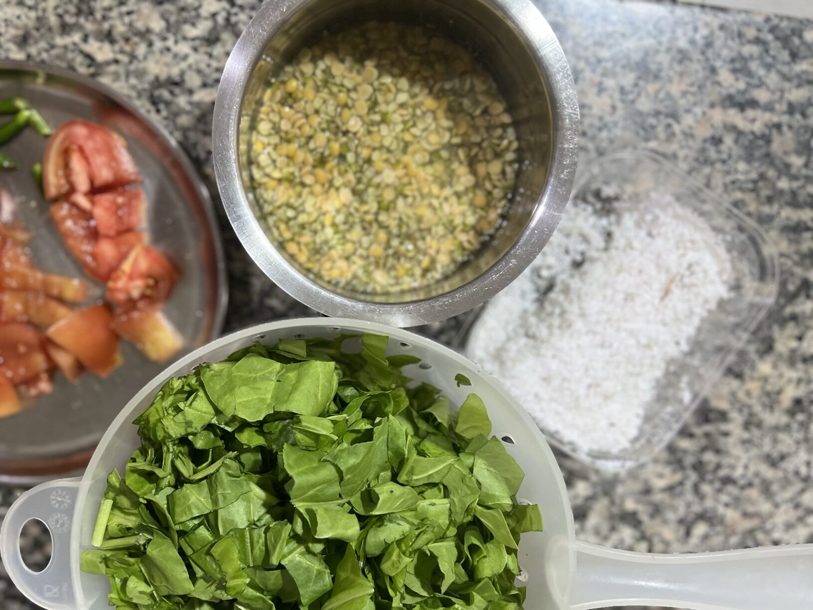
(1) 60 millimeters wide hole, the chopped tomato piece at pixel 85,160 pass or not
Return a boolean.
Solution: True
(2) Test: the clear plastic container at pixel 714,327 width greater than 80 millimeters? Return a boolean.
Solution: True
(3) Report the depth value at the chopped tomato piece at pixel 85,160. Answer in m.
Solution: Approx. 0.525 meters
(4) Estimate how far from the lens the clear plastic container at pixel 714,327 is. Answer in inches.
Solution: Approx. 21.6 inches
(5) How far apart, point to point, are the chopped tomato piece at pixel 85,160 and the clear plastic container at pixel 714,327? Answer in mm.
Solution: Approx. 343 millimeters
